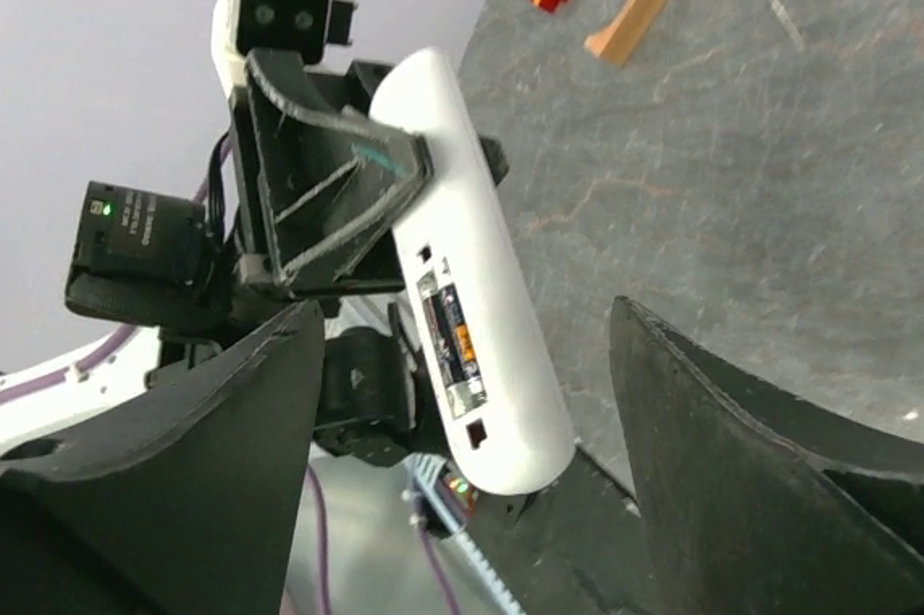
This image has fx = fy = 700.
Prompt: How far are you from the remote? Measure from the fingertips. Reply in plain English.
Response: The remote is located 55mm from the end effector's fingertips.

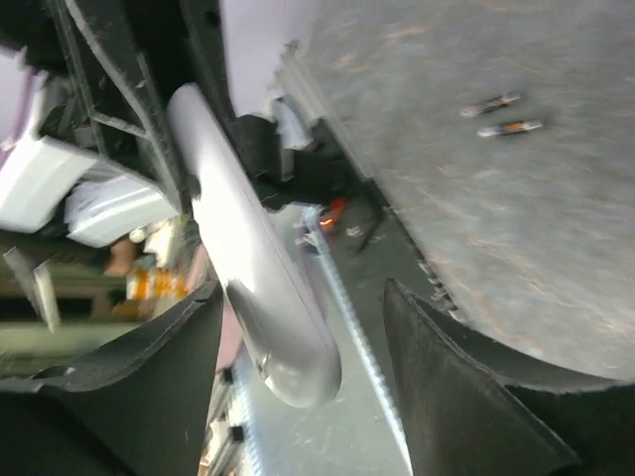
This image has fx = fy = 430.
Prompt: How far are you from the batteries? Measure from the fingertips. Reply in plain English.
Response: The batteries is located 217mm from the end effector's fingertips.

